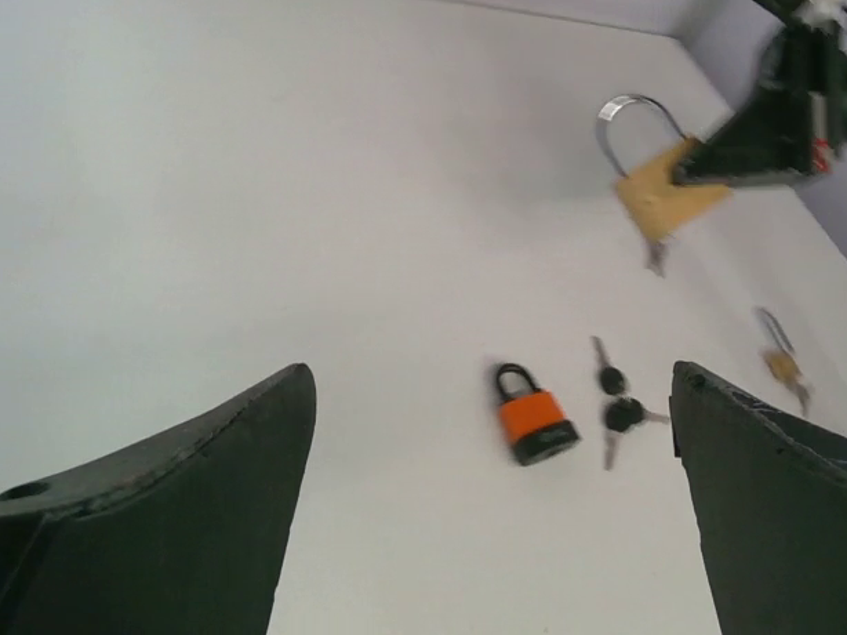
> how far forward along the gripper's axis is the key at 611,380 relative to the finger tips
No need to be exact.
17 centimetres
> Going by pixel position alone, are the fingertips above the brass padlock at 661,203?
no
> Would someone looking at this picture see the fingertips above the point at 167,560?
yes
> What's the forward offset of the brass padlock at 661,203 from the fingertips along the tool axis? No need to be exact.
23 centimetres
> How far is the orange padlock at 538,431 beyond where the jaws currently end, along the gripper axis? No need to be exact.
10 centimetres
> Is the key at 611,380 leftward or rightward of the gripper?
right
